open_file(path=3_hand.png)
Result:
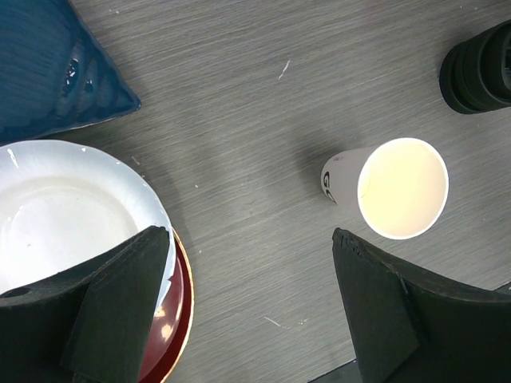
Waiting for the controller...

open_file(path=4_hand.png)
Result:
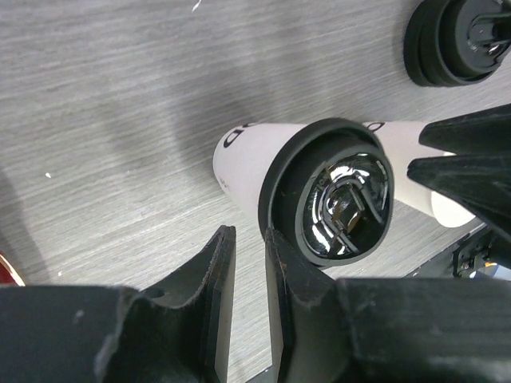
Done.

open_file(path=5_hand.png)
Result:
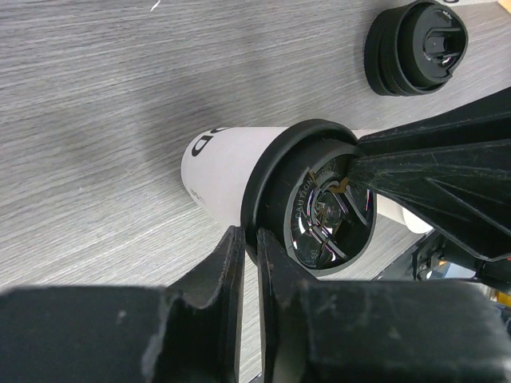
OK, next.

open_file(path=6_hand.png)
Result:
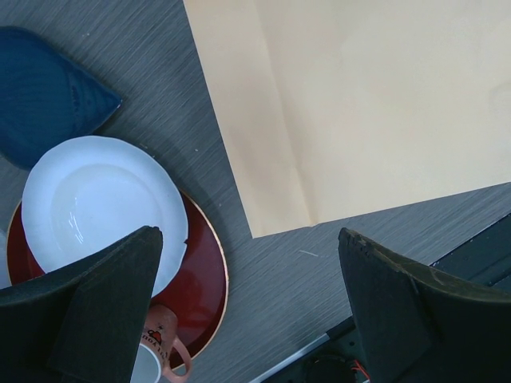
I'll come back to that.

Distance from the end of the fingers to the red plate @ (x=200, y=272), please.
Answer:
27.3 cm
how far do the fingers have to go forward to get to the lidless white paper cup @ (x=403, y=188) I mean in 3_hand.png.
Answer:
12.0 cm
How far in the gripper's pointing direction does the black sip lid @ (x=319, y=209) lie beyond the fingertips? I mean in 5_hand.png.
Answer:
1.1 cm
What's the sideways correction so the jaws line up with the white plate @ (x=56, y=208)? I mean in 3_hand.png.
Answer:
left: 18.9 cm
